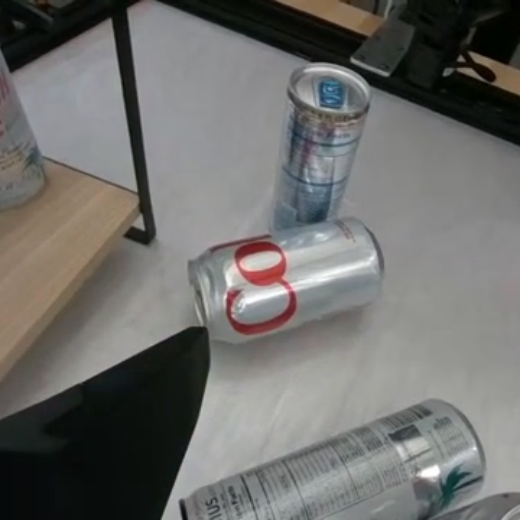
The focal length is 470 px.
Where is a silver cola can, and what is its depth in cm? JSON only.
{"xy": [288, 282], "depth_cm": 28.7}
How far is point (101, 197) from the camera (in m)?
0.320
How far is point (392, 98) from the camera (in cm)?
53.7
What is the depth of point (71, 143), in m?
0.410
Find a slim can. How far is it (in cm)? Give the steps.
Position in the image: (322, 137)
Edge pixels: (282, 144), (355, 153)
Span in the image = sqrt((355 - 282)^2 + (153 - 144)^2) = 74 px
Physical span: about 4.9 cm
Distance = focal length * physical span / span in the image = 470 * 4.9 / 74 = 31.1 cm
